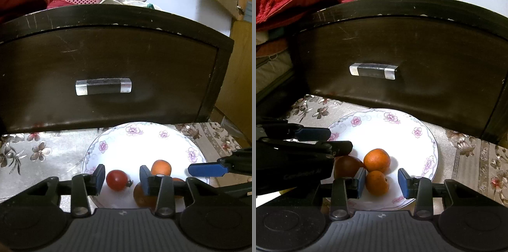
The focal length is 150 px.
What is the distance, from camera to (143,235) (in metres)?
0.042

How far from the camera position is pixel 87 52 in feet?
0.648

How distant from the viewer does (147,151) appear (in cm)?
24.2

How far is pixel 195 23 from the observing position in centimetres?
18.5

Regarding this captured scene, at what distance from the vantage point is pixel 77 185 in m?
0.083

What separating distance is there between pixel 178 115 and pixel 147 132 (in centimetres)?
10.8

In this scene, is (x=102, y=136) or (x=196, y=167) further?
(x=102, y=136)

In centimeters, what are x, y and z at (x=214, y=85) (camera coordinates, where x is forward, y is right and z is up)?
(27.8, 20.4, 9.6)

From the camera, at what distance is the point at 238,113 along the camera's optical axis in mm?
620

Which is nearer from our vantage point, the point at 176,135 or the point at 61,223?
the point at 61,223

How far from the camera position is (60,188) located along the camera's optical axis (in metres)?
0.081

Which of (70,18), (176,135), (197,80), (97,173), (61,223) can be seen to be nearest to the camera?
(61,223)

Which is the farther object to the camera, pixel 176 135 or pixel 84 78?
pixel 176 135

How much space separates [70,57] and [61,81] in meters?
0.043

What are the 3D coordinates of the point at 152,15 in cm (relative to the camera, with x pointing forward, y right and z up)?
(17.3, 4.1, 17.2)

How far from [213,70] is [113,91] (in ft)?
0.721

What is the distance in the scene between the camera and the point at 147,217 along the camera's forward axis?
0.052 metres

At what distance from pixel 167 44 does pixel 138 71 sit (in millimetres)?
72

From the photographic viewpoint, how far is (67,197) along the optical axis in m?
0.173

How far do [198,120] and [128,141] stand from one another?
20.7 cm

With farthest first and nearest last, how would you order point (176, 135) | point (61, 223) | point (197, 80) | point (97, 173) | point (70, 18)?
point (197, 80), point (176, 135), point (70, 18), point (97, 173), point (61, 223)

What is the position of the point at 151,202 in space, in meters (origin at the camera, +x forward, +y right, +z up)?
(0.138, 0.027, -0.081)

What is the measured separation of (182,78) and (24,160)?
0.336 metres
